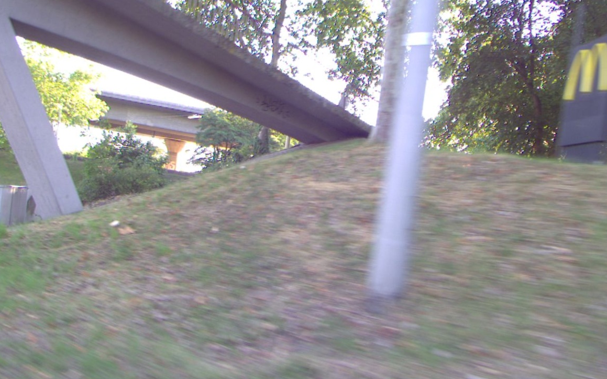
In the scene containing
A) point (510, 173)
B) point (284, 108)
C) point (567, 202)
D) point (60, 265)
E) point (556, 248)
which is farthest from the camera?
point (284, 108)

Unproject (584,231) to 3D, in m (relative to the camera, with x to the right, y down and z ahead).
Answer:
(3.33, 0.48, 6.13)

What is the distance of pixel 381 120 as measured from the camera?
39.2 feet

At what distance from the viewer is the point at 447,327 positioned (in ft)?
15.1

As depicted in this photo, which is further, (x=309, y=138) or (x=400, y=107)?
(x=309, y=138)

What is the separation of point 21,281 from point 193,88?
835cm

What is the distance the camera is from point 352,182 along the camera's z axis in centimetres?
906

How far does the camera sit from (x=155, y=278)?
266 inches

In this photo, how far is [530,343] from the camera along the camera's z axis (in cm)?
431

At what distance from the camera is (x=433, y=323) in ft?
15.4

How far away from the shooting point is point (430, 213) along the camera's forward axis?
7.18 m

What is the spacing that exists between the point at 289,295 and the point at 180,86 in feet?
32.0

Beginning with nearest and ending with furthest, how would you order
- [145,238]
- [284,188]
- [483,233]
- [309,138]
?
[483,233] → [145,238] → [284,188] → [309,138]

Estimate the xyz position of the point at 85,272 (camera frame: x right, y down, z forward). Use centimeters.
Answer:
(-309, 113, 725)

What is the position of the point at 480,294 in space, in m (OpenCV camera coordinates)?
(1.76, 1.01, 5.12)

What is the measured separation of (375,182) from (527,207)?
8.77ft

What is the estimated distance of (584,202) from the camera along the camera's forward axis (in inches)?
266

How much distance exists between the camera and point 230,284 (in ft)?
20.1

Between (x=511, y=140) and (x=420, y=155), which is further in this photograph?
(x=511, y=140)

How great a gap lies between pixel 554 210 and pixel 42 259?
7268 mm

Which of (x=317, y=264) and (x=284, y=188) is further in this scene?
(x=284, y=188)

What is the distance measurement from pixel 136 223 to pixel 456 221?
558 centimetres

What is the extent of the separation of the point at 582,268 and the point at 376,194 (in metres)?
3.44
